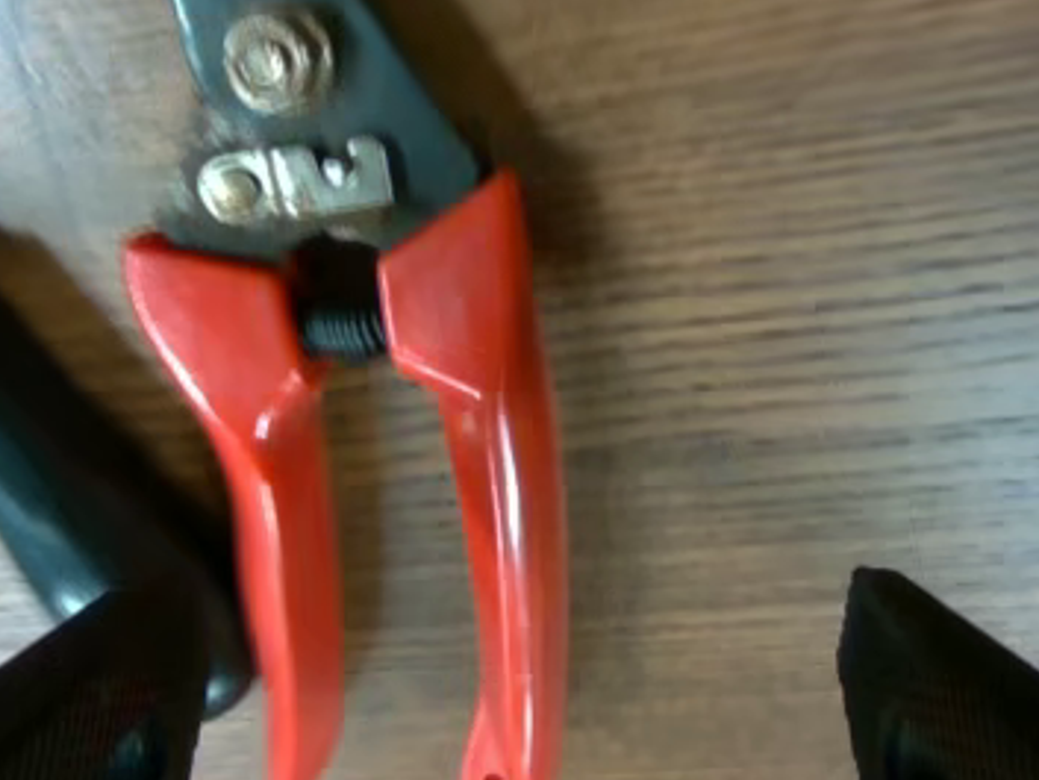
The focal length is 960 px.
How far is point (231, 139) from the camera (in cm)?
11.3
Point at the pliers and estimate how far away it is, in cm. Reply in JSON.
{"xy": [328, 163], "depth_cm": 11.2}
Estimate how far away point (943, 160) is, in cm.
12.0
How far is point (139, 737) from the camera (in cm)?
8.0
